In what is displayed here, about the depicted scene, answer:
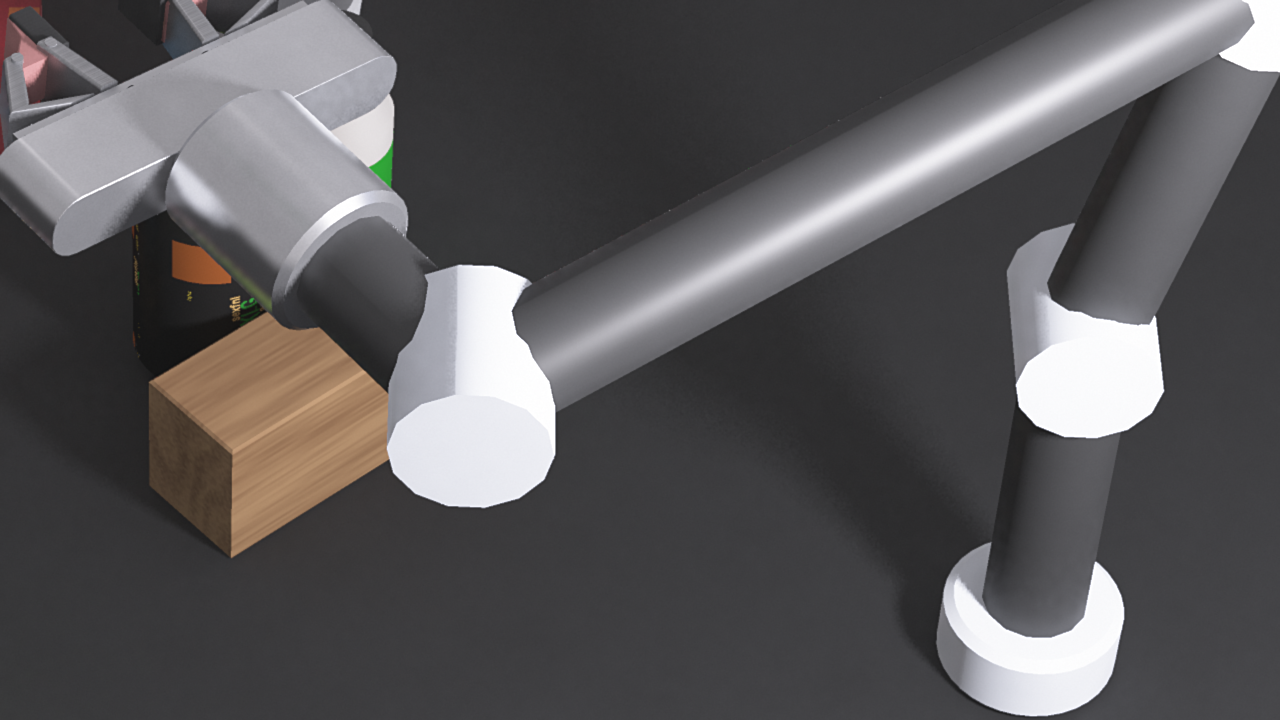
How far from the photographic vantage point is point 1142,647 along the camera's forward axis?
84.65 inches

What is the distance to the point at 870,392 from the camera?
7.359ft

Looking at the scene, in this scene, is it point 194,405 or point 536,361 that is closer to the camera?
point 536,361

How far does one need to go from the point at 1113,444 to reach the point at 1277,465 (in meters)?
0.217

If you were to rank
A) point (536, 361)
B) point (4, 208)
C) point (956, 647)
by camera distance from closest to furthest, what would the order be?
1. point (536, 361)
2. point (956, 647)
3. point (4, 208)

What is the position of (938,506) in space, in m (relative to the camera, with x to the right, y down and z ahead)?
(0.129, 0.063, 2.198)

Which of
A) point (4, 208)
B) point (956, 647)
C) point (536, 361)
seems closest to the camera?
point (536, 361)

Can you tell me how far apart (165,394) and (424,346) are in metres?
0.393

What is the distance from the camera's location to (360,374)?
213.9 cm

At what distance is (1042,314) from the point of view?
197.9 centimetres

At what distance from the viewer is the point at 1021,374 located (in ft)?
6.482

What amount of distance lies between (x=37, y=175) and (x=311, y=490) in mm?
397

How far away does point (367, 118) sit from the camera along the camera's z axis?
85.91 inches

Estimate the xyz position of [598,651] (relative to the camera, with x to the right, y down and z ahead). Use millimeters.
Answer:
(-17, 122, 2129)

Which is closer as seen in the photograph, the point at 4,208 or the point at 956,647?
the point at 956,647

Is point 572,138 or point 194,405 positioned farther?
point 572,138

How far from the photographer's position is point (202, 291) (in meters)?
2.163

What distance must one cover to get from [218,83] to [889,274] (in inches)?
20.96

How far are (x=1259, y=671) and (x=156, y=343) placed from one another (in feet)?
1.618

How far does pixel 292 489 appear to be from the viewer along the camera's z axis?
2.153 meters

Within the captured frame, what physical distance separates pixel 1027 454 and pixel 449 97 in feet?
1.425

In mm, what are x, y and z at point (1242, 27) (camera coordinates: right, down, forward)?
(218, -120, 1841)

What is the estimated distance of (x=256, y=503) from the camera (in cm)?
213.9
